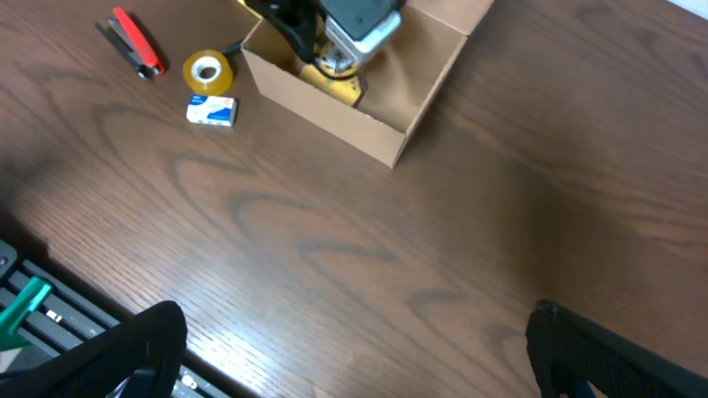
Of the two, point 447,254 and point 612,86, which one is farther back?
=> point 612,86
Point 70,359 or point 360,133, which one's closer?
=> point 70,359
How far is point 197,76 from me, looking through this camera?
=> 43.3 centimetres
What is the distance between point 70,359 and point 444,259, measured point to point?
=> 38.3 centimetres
